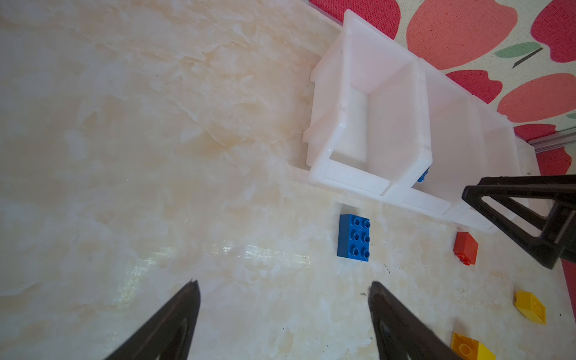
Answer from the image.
Q: Suppose the small red brick at x=465, y=245 gets packed so it sits right over the blue lego at x=355, y=225. In the photo, does the small red brick at x=465, y=245 move left or right?
a: right
b: left
A: b
Q: Would a coin placed midway between the blue lego at x=355, y=225 and the small red brick at x=465, y=245 be on the left of the small red brick at x=465, y=245 in the photo?
a: yes
b: no
A: a
